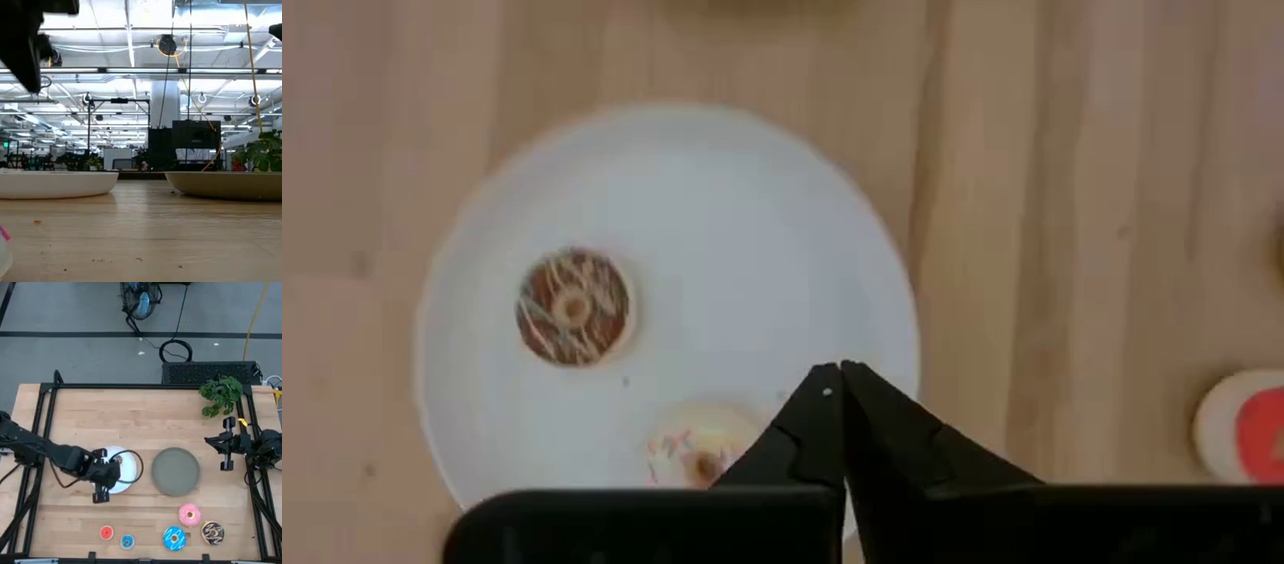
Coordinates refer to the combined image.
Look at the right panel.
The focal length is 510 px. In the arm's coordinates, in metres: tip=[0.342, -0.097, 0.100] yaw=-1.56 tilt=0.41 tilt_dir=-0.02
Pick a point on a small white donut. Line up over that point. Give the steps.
Small white donut: pixel (693, 446)
Going straight down, the gripper lands at: (810, 349)
Offset right in the picture: about -0.048 m
Offset up in the picture: about -0.039 m
Picture right, in the arm's axes = (cos(yaw), sin(yaw)) = (cos(-1.56), sin(-1.56)) = (0.011, -1.000)
Picture up, in the arm's axes = (-sin(yaw), cos(yaw)) = (1.000, 0.011)
Move = offset right * picture right + offset up * picture up = -0.048 * (0.011, -1.000) + (-0.039) * (1.000, 0.011) = (-0.040, 0.048) m
Target = tip + move = (0.342, -0.097) + (-0.040, 0.048) = (0.302, -0.049) m
Length of the move = sqrt((-0.040)^2 + 0.048^2) = 0.062 m
Lined up already (within 0.02 m)? 0.062 >= 0.02, so no
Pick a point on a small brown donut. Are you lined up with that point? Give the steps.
Small brown donut: pixel (574, 307)
Going straight down, the gripper lands at: (810, 349)
Offset right in the picture: about -0.094 m
Offset up in the picture: about 0.017 m
Picture right, in the arm's axes = (cos(yaw), sin(yaw)) = (cos(-1.56), sin(-1.56)) = (0.011, -1.000)
Picture up, in the arm's axes = (-sin(yaw), cos(yaw)) = (1.000, 0.011)
Move = offset right * picture right + offset up * picture up = -0.094 * (0.011, -1.000) + 0.017 * (1.000, 0.011) = (0.016, 0.094) m
Target = tip + move = (0.342, -0.097) + (0.016, 0.094) = (0.358, -0.003) m
Length of the move = sqrt(0.016^2 + 0.094^2) = 0.095 m
Lined up (within 0.02 m)? 0.095 >= 0.02, so no
